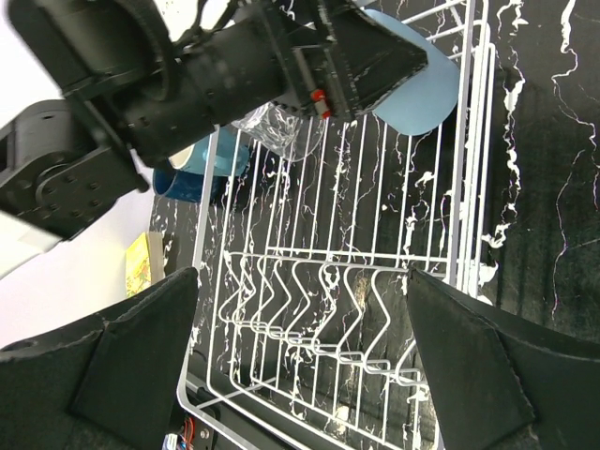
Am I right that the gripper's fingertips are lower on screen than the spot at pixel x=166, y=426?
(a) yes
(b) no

b

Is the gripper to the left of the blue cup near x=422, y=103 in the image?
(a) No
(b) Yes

b

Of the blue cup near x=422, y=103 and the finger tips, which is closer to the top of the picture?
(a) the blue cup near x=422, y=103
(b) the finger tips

a

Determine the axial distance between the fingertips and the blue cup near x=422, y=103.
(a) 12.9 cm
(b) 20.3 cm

b

